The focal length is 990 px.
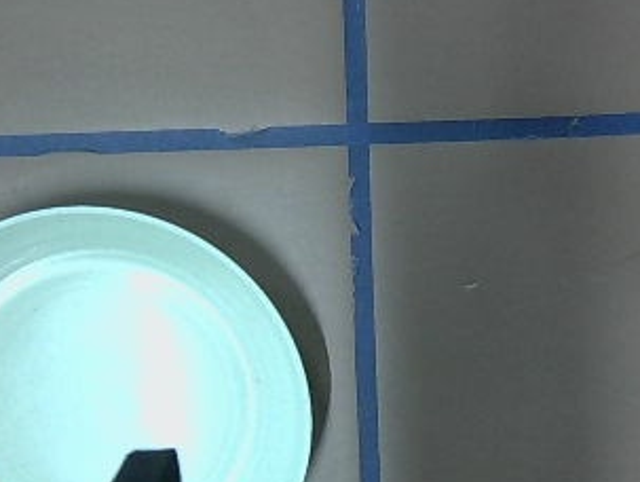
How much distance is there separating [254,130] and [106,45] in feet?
0.25

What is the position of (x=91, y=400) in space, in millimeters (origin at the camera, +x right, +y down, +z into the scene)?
(-106, 75, 475)

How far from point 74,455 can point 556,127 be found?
0.896ft

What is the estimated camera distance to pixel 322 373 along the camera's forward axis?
1.547 ft

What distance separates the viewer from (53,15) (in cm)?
45.1

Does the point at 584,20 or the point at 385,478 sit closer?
the point at 584,20

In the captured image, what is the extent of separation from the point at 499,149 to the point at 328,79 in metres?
0.08

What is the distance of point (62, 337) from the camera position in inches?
18.54

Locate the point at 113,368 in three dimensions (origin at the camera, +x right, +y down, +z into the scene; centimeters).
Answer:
(-9.6, 6.0, 47.3)

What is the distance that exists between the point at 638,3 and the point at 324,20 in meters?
0.14

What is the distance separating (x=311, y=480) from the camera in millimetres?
481

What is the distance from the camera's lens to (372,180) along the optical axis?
0.46 meters

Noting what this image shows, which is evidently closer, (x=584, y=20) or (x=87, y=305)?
(x=584, y=20)

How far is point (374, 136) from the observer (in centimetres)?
45.1

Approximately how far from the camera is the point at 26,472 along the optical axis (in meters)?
0.48

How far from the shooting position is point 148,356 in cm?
47.0

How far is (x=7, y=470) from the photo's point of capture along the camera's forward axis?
18.99 inches

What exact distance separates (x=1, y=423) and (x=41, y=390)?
0.083 feet

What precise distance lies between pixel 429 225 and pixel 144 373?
0.15 meters

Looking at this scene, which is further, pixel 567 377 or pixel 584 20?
pixel 567 377

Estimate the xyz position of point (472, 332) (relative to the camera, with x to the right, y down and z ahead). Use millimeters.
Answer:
(72, 44, 464)
